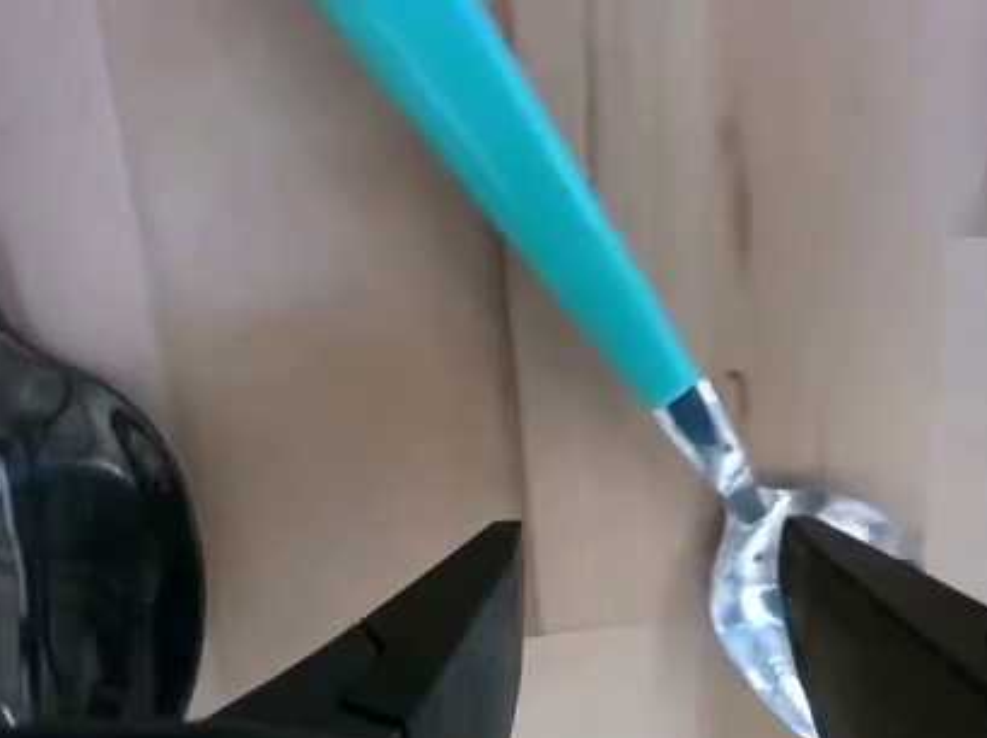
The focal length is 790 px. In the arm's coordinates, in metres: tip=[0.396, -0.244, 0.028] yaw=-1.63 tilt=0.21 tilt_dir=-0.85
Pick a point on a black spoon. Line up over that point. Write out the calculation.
Black spoon: at (37, 546)
Where the gripper would land: (628, 498)
Offset right in the image ~ -0.089 m
Offset up in the image ~ 0.002 m
Image right, in the arm's axes = (cos(yaw), sin(yaw)) = (cos(-1.63), sin(-1.63)) = (-0.059, -0.998)
Image up, in the arm's axes = (-sin(yaw), cos(yaw)) = (0.998, -0.059)
Move = offset right * image right + offset up * image up = -0.089 * (-0.059, -0.998) + 0.002 * (0.998, -0.059) = (0.007, 0.089) m
Target = tip + move = (0.396, -0.244) + (0.007, 0.089) = (0.403, -0.155) m
Length of the move = sqrt(0.007**2 + 0.089**2) = 0.089 m
Lined up before moving (within 0.02 m)? 0.089 >= 0.02, so no
